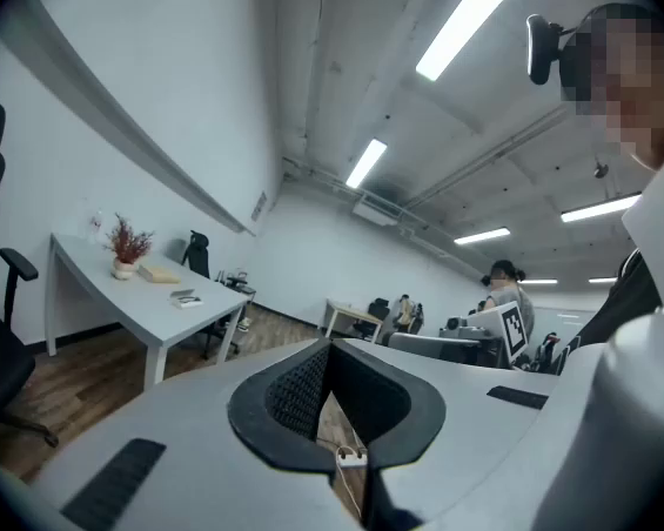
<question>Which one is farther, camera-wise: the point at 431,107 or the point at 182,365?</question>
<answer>point at 431,107</answer>
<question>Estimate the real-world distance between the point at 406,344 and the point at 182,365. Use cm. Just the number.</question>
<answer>180</answer>
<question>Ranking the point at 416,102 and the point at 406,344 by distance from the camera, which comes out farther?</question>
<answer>point at 416,102</answer>
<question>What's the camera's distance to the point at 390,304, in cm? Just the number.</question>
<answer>432</answer>
